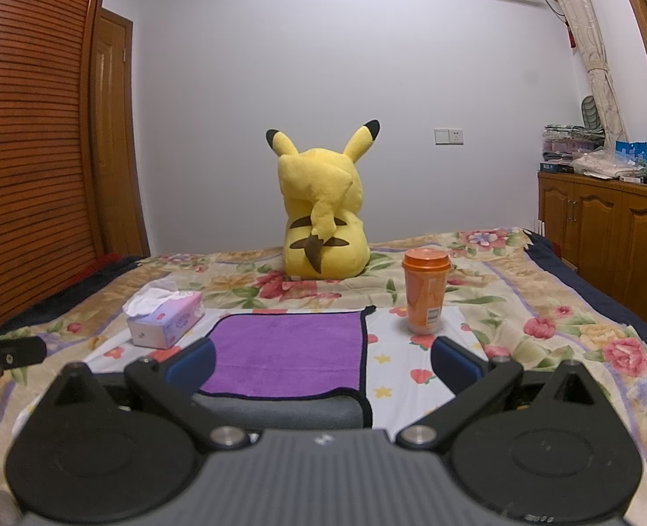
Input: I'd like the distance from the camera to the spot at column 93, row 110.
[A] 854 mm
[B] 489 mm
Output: A
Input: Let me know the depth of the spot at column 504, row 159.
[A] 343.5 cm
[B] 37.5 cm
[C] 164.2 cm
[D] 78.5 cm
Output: C
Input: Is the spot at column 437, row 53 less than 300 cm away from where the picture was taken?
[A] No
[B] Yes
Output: B
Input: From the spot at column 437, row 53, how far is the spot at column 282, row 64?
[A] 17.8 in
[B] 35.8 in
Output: B
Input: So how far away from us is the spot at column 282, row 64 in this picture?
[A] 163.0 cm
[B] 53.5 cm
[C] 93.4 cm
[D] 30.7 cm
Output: A
